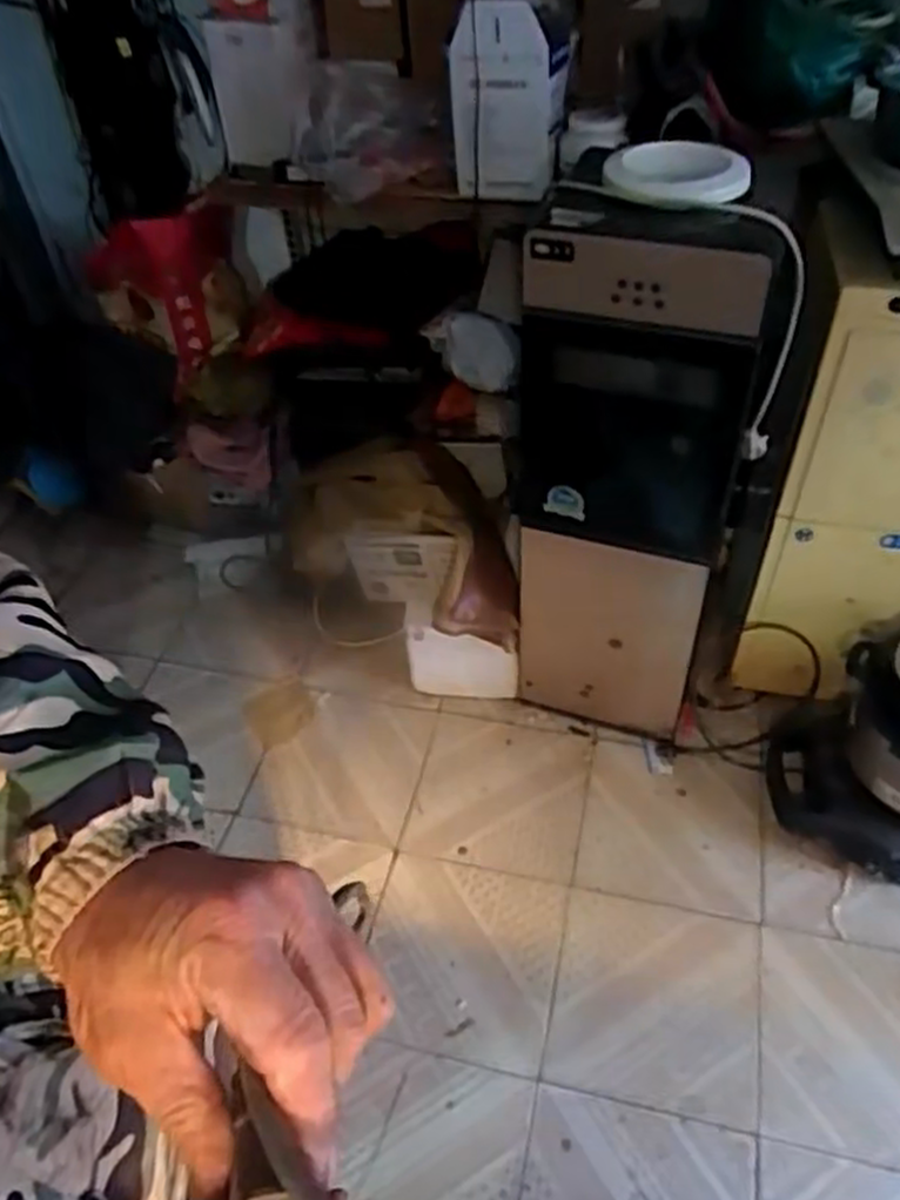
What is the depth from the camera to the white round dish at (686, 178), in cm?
103.5
